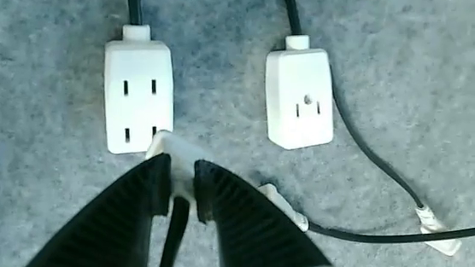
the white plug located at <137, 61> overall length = 5.6 centimetres
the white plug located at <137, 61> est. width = 2.9 centimetres
